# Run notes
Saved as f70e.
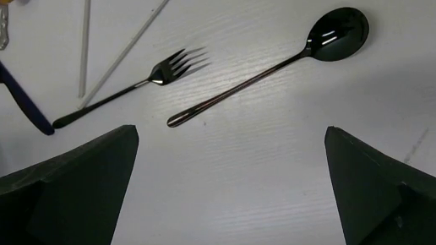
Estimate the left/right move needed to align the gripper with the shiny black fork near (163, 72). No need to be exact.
Left: 7 cm
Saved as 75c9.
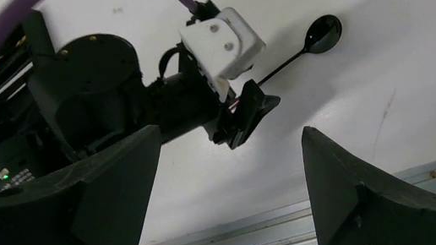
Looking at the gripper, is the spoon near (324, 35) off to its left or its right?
Right
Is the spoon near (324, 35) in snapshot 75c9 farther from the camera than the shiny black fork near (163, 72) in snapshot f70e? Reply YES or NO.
YES
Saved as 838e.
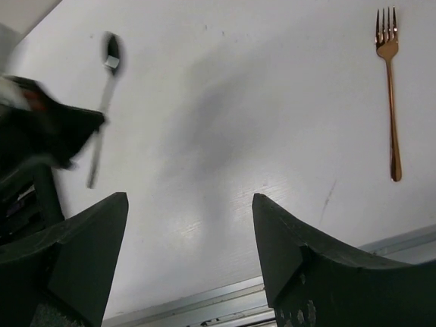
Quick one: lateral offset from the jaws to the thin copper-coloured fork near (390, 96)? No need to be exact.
Right: 24 cm
